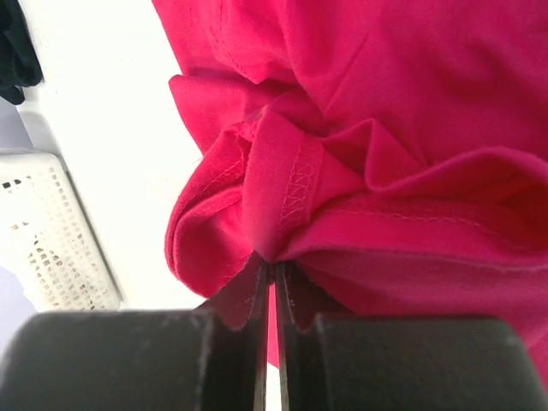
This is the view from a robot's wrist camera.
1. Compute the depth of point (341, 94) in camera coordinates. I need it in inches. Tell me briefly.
The depth of point (341, 94) is 4.0 in.
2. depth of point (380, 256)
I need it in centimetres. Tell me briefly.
Measured from the camera, point (380, 256) is 10.6 cm away.
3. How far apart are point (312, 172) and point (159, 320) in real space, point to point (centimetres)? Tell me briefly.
Measured in 3D, the distance from point (312, 172) to point (159, 320) is 7.9 cm.
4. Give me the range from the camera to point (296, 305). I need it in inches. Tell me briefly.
The z-distance from the camera to point (296, 305) is 3.2 in.
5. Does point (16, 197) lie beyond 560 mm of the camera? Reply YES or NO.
NO
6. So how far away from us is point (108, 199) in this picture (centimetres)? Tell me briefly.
From the viewpoint of this photo, point (108, 199) is 40.3 cm away.
